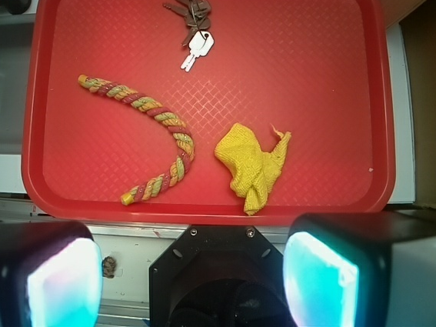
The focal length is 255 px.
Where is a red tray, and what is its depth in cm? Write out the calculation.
Pixel: (319, 57)
Edge pixels: (28, 90), (391, 95)
Span in the image = √((391 - 28)² + (95 - 90)²) = 363 px
Real span ≈ 42.1 cm
Distance = focal length × real span / span in the image = 255 × 42.1 / 363 = 29.6 cm
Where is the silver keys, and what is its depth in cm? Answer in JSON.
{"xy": [192, 19], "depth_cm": 29.9}
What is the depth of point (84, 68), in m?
0.30
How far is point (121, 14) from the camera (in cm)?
30.4
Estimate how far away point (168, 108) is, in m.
0.28
